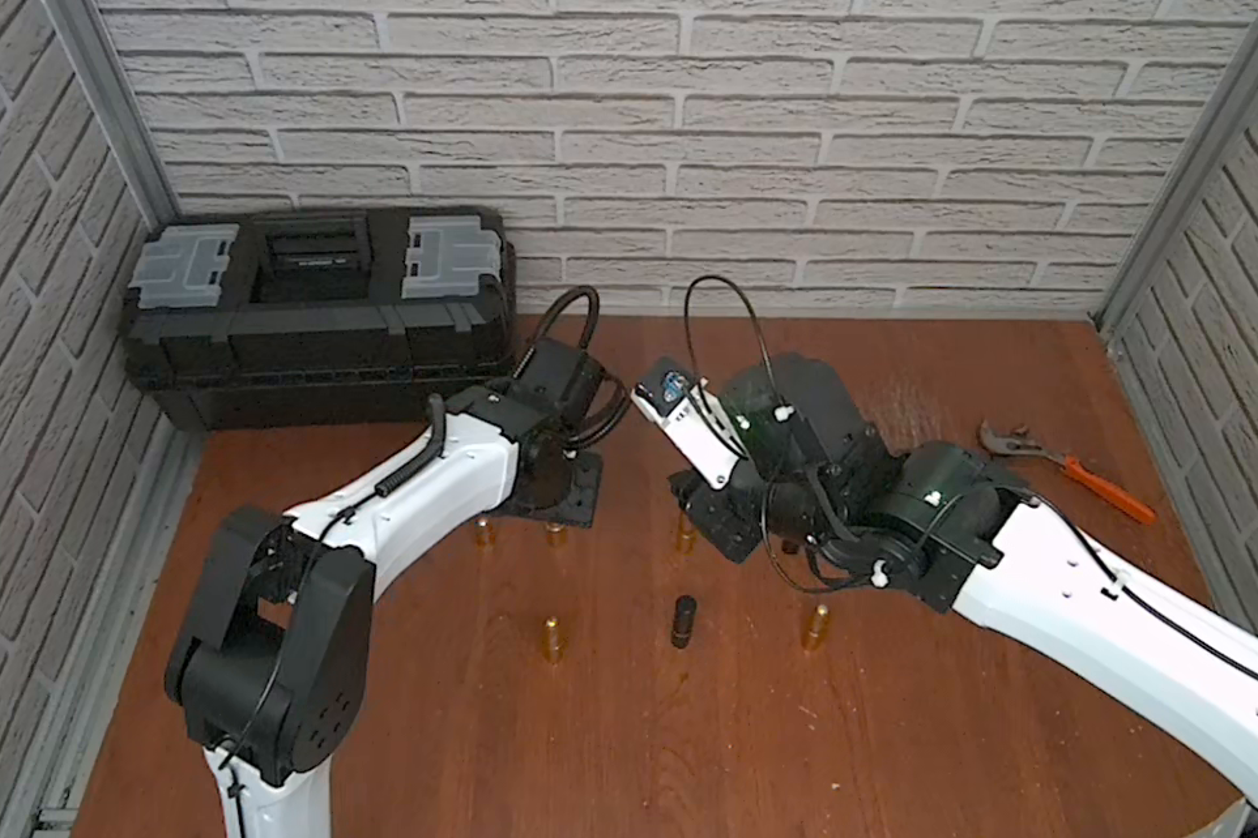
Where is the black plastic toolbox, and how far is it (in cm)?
(328, 313), 98.3 cm
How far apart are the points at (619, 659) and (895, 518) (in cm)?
49.5
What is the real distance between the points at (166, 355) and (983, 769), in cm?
90.4
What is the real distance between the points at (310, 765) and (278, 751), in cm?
2.0
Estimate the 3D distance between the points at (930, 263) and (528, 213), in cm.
51.7
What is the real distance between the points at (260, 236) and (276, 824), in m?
0.648
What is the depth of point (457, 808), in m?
0.844
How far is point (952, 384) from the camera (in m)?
1.164
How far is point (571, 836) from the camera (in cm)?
83.2
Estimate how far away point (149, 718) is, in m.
0.897
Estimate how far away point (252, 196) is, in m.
1.136
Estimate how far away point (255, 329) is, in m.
0.987
